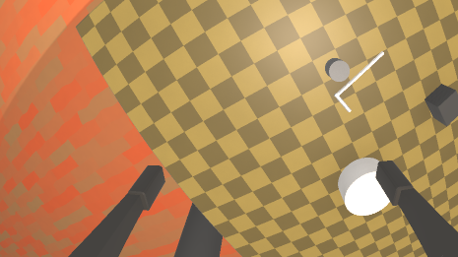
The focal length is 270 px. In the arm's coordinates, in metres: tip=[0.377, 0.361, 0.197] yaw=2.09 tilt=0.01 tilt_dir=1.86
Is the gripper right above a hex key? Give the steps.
Hex key: at (354, 79)
Going straight down, the gripper lands at: (266, 101)
Gap right in the picture: about 0.069 m
Gap up in the picture: about 0.017 m
Picture right, in the arm's axes = (cos(yaw), sin(yaw)) = (cos(2.09), sin(2.09)) = (-0.496, 0.868)
Picture up, in the arm's axes = (-sin(yaw), cos(yaw)) = (-0.868, -0.496)
Move = gap right * picture right + gap up * picture up = 0.069 * (-0.496, 0.868) + 0.017 * (-0.868, -0.496) = (-0.049, 0.051) m
Goal = tip + move = (0.377, 0.361) + (-0.049, 0.051) = (0.328, 0.412) m
Length of the move = sqrt((-0.049)^2 + 0.051^2) = 0.071 m
Lined up (within 0.02 m)? 0.071 >= 0.02, so no
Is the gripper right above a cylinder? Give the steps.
Cylinder: at (361, 187)
Going straight down, the gripper lands at: (266, 101)
Gap right in the picture: about 0.077 m
Gap up in the picture: about -0.069 m
Picture right, in the arm's axes = (cos(yaw), sin(yaw)) = (cos(2.09), sin(2.09)) = (-0.496, 0.868)
Picture up, in the arm's axes = (-sin(yaw), cos(yaw)) = (-0.868, -0.496)
Move = gap right * picture right + gap up * picture up = 0.077 * (-0.496, 0.868) + (-0.069) * (-0.868, -0.496) = (0.022, 0.101) m
Goal = tip + move = (0.377, 0.361) + (0.022, 0.101) = (0.399, 0.462) m
Length of the move = sqrt(0.022^2 + 0.101^2) = 0.103 m
Lined up (within 0.02 m)? 0.103 >= 0.02, so no
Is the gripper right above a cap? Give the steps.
Cap: at (337, 69)
Going straight down, the gripper lands at: (266, 101)
Gap right in the picture: about 0.051 m
Gap up in the picture: about 0.027 m
Picture right, in the arm's axes = (cos(yaw), sin(yaw)) = (cos(2.09), sin(2.09)) = (-0.496, 0.868)
Picture up, in the arm's axes = (-sin(yaw), cos(yaw)) = (-0.868, -0.496)
Move = gap right * picture right + gap up * picture up = 0.051 * (-0.496, 0.868) + 0.027 * (-0.868, -0.496) = (-0.049, 0.031) m
Goal = tip + move = (0.377, 0.361) + (-0.049, 0.031) = (0.328, 0.392) m
Length of the move = sqrt((-0.049)^2 + 0.031^2) = 0.058 m
Lined up (within 0.02 m)? 0.058 >= 0.02, so no
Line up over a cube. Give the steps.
Cube: at (444, 104)
Going straight down, the gripper lands at: (266, 101)
Gap right in the picture: about 0.146 m
Gap up in the picture: about 0.001 m
Picture right, in the arm's axes = (cos(yaw), sin(yaw)) = (cos(2.09), sin(2.09)) = (-0.496, 0.868)
Picture up, in the arm's axes = (-sin(yaw), cos(yaw)) = (-0.868, -0.496)
Move = gap right * picture right + gap up * picture up = 0.146 * (-0.496, 0.868) + 0.001 * (-0.868, -0.496) = (-0.073, 0.126) m
Goal = tip + move = (0.377, 0.361) + (-0.073, 0.126) = (0.304, 0.487) m
Length of the move = sqrt((-0.073)^2 + 0.126^2) = 0.146 m
Lined up before the move (within 0.02 m)? 0.146 >= 0.02, so no
